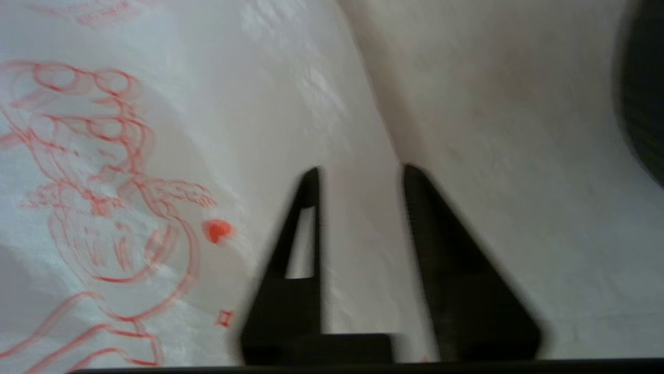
viewer distance to the point at (x=88, y=308) = 22.3 cm
sensor-to-point at (x=26, y=17) distance = 20.9 cm
the point at (x=23, y=123) z distance from camera = 20.9 cm
